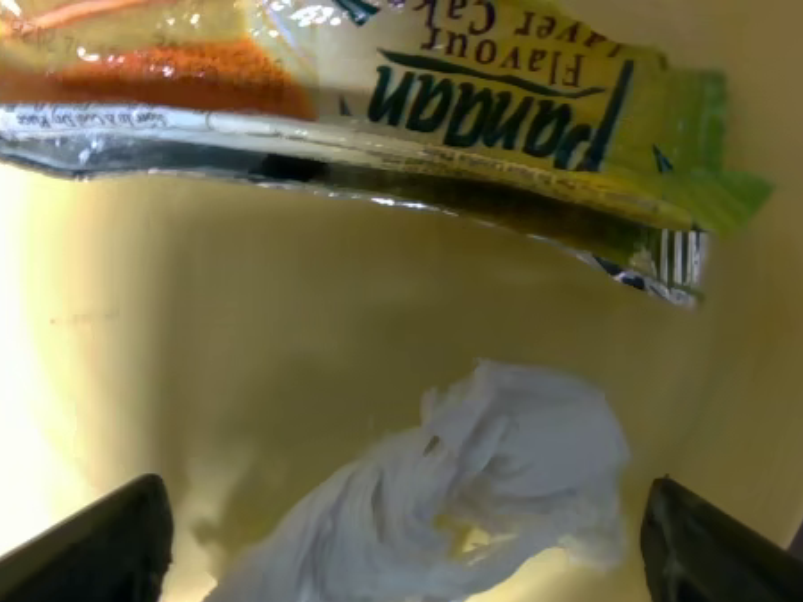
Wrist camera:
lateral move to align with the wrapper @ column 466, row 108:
0.4 inches right
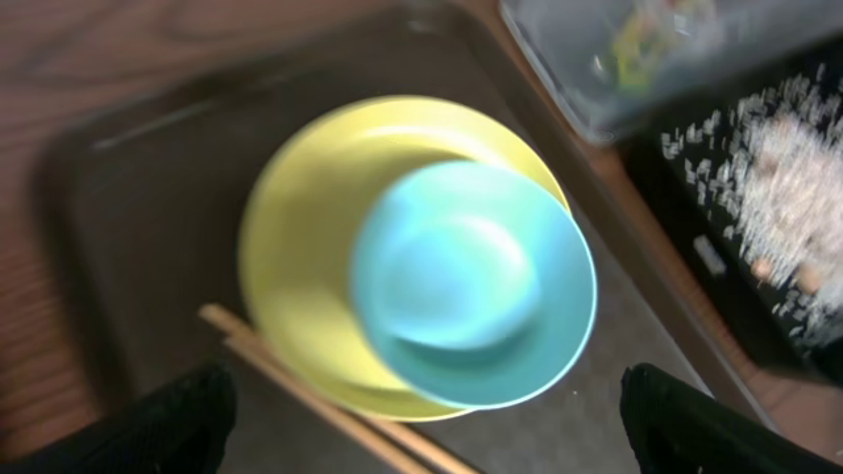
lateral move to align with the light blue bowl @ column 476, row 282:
1.2 inches right
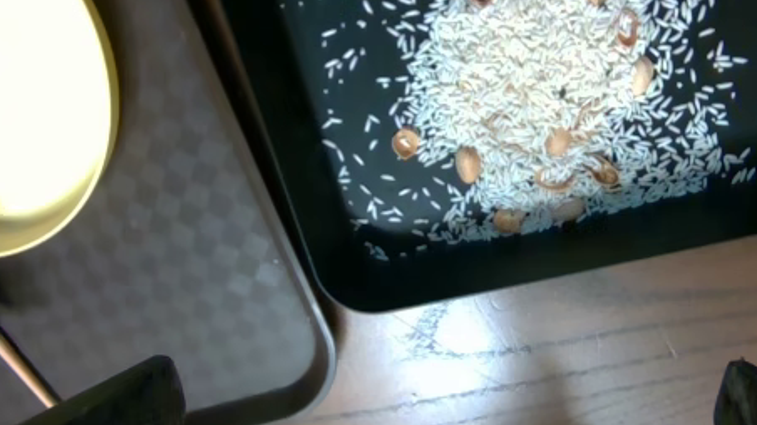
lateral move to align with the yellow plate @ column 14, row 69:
8.4 inches left
